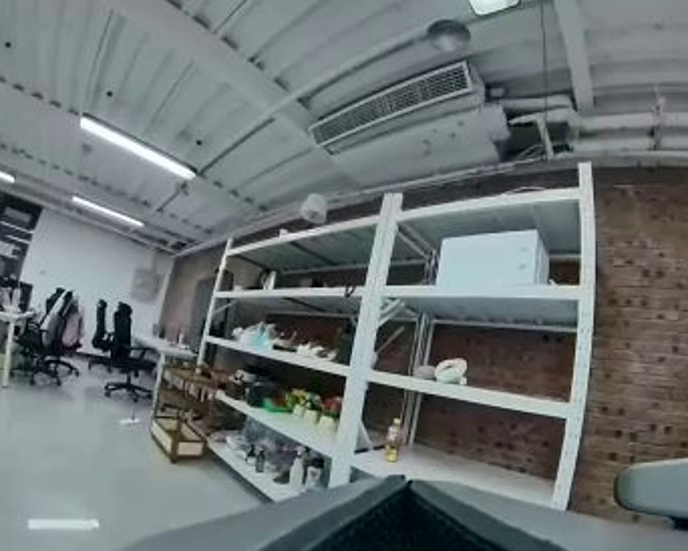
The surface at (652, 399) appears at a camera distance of three feet.
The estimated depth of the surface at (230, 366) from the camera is eleven feet.
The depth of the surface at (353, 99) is seven feet.
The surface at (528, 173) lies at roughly six feet from the camera.
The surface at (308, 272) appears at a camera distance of ten feet.
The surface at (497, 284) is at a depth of four feet.
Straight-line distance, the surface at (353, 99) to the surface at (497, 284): six feet.
